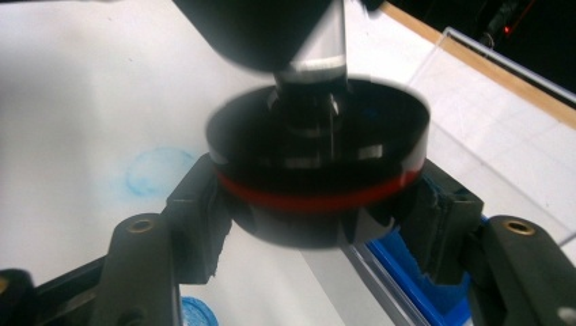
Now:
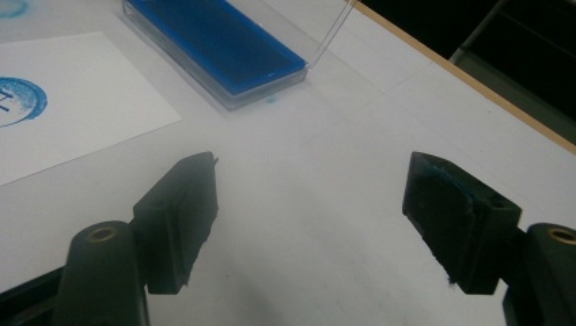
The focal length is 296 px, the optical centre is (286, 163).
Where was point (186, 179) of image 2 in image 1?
on the gripper
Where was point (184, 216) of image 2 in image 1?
on the gripper
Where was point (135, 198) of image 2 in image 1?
out of view
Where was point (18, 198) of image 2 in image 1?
out of view
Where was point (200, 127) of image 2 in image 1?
out of view
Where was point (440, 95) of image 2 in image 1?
out of view
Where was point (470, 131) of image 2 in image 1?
out of view
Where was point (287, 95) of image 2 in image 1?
hidden
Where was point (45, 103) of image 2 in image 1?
out of view
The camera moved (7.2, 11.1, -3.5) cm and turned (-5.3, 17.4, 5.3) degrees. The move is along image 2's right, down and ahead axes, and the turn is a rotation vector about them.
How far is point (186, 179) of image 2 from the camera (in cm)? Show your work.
In image 1: it moves with the camera, so can't triangulate
Depth by eye ≈ 8.2 cm
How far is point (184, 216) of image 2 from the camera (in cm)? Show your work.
In image 1: it moves with the camera, so can't triangulate
Depth by eye ≈ 7.5 cm
